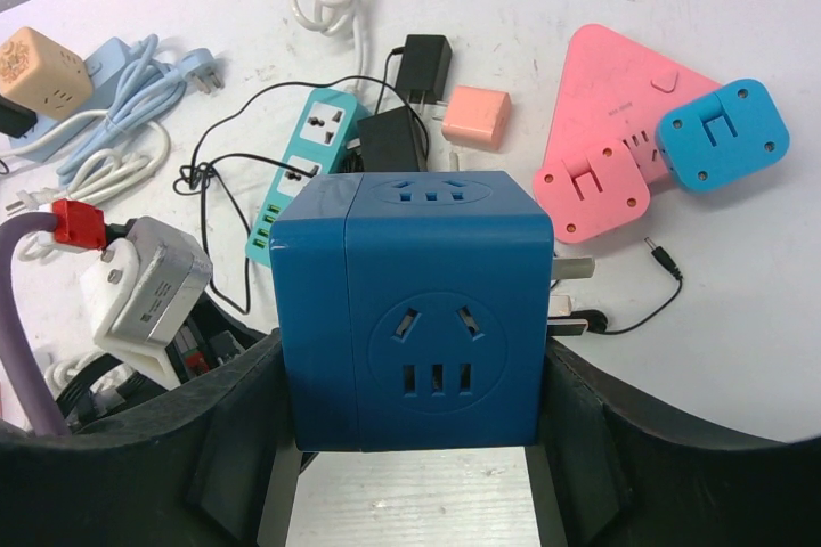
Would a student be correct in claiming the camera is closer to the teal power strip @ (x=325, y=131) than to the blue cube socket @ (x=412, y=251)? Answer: no
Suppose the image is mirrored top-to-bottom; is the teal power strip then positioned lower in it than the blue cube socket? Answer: yes
